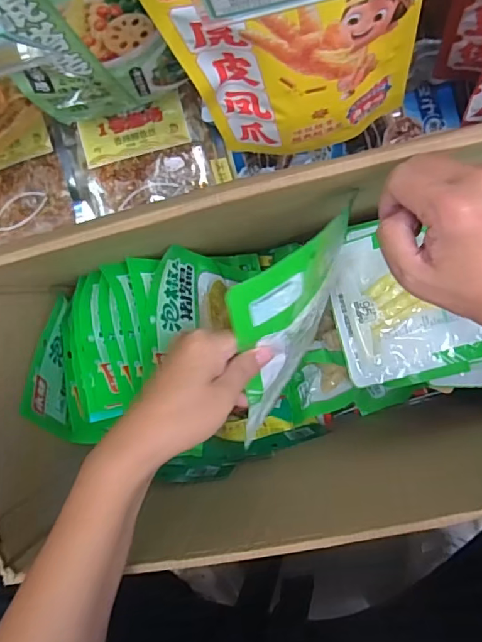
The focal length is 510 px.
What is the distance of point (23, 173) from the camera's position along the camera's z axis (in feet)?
2.08

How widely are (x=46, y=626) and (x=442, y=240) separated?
12.40 inches

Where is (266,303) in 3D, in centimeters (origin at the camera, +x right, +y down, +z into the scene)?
(1.9, -1.3, 36.2)

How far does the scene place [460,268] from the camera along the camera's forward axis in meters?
0.28

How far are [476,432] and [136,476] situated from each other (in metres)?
0.39

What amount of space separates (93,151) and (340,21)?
1.210ft

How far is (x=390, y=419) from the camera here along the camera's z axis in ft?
1.97

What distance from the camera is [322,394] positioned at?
602 millimetres

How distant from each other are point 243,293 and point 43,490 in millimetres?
258

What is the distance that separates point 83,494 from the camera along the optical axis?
32.9 cm

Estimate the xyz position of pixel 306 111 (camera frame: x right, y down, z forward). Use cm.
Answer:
(5.2, -16.5, 38.8)

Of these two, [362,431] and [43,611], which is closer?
[43,611]

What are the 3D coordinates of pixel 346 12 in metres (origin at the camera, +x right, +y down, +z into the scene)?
(0.065, -0.190, 0.297)

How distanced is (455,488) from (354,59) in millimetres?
450

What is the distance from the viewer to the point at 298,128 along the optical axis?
1.352 feet

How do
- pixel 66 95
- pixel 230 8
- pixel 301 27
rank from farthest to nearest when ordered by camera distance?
1. pixel 66 95
2. pixel 301 27
3. pixel 230 8

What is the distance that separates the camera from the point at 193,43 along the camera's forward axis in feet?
1.04

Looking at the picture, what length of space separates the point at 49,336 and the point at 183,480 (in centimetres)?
20.0

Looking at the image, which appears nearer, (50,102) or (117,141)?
(50,102)

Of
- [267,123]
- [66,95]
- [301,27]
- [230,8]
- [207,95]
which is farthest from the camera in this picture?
[66,95]

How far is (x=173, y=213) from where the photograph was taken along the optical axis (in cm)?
34.7

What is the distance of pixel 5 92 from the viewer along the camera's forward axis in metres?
0.44

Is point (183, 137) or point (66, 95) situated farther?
point (183, 137)
